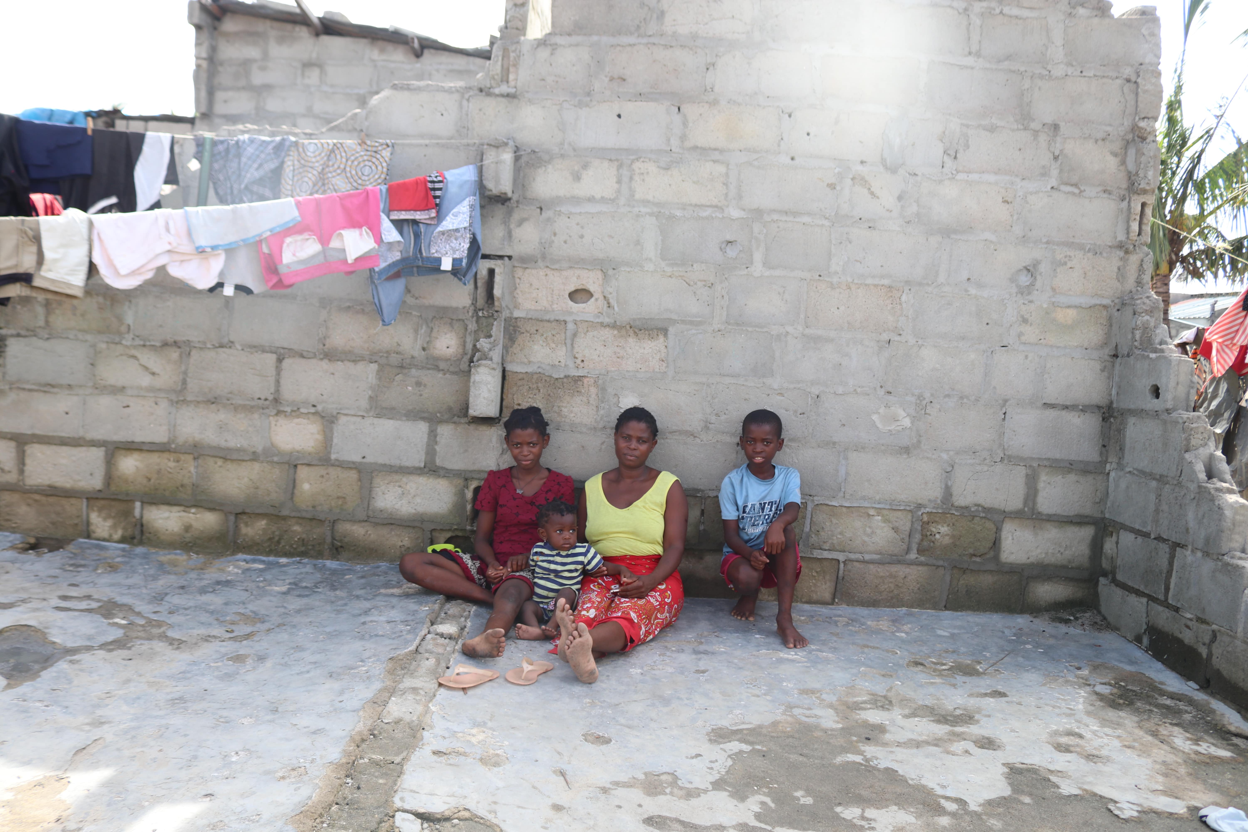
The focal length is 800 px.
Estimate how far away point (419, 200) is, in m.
4.055
